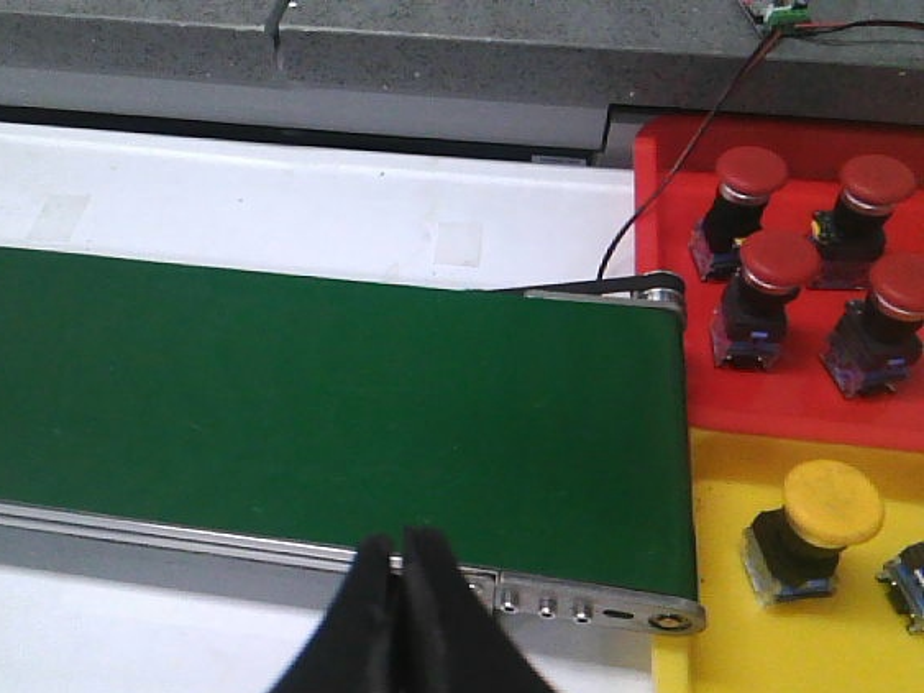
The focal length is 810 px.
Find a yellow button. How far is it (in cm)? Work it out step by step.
Pixel: (834, 508)
Endpoints: (834, 462), (834, 547)
Apparent span = 547 - 462 = 85 px
Actual span ≈ 3.6 cm
Depth = focal length × actual span / apparent span = 810 × 3.6 / 85 = 34.3 cm
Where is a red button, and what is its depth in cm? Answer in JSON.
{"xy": [754, 171], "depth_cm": 44.4}
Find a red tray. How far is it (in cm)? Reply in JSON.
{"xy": [795, 401], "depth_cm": 44.2}
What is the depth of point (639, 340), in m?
0.386
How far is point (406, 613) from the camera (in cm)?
9.2
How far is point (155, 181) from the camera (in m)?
0.581
